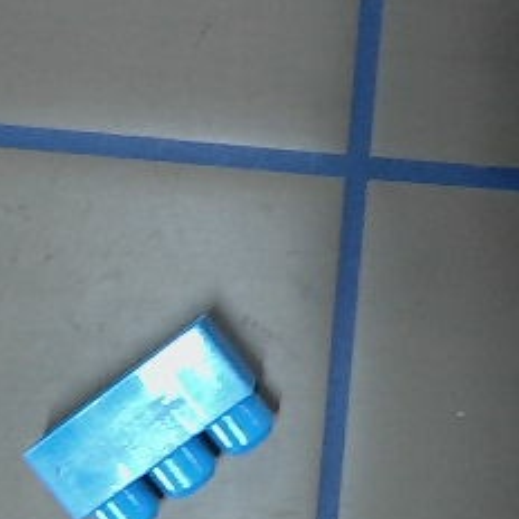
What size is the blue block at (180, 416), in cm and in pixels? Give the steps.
Actual size ≈ 9.7 cm
Edge pixels: (66, 505), (247, 366)
Apparent size = √((247 - 66)² + (505 - 366)²) = 228 px
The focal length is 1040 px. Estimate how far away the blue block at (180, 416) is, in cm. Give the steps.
Distance = focal length · actual size / apparent size = 1040 · 9.7 / 228 = 44.2 cm
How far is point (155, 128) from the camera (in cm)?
44.7
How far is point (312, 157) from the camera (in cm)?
44.7
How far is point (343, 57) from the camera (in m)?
0.441
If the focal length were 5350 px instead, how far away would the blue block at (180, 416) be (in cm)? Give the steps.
Distance = focal length · actual size / apparent size = 5350 · 9.7 / 228 = 227.6 cm
